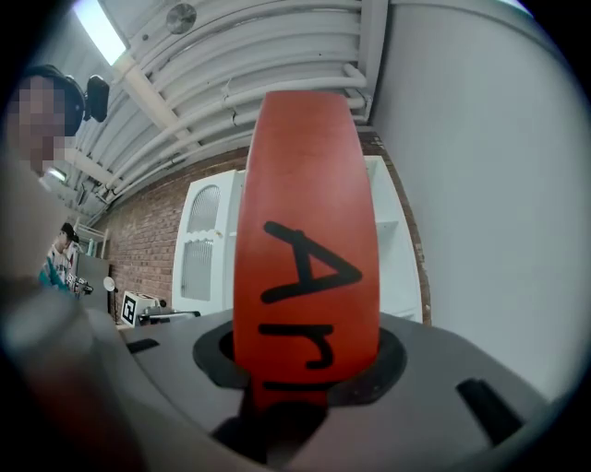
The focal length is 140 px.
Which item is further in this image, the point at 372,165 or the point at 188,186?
the point at 188,186

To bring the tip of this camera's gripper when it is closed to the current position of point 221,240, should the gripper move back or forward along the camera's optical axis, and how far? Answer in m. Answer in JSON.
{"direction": "forward", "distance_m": 0.406}

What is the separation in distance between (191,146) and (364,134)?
1.777 m

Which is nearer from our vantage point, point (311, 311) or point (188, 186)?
point (311, 311)

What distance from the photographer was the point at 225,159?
1.114 m

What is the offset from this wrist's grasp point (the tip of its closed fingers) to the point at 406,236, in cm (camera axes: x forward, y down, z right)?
(32.9, -4.6, 40.7)

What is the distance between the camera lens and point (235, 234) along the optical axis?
1.749 feet

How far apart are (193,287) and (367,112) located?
5.074 ft

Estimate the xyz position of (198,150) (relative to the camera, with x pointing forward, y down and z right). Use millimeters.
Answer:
(1023, -785, -928)

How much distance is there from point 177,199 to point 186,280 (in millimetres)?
1021

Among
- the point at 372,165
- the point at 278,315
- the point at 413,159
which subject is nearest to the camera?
the point at 278,315

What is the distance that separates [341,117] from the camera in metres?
0.066

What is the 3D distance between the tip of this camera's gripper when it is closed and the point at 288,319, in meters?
0.063

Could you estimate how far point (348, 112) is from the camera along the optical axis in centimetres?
6.9

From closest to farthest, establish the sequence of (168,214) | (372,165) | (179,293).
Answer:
(179,293) < (372,165) < (168,214)

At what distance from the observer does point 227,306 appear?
463 mm

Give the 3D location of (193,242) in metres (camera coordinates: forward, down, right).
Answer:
(0.539, 0.037, -0.465)

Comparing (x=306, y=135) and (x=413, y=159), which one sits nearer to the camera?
(x=306, y=135)

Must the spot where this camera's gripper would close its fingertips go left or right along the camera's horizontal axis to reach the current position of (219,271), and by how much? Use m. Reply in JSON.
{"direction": "left", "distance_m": 0.288}

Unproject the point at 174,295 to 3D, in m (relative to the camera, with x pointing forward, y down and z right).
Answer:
(0.479, 0.274, -0.551)

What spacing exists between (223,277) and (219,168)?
107.1 centimetres

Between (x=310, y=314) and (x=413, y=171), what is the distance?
1055 millimetres

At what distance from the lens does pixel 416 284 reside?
384 mm

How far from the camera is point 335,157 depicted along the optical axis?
59 mm

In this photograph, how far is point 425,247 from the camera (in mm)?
670

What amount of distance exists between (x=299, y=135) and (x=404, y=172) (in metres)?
1.095

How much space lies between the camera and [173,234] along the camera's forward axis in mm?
963
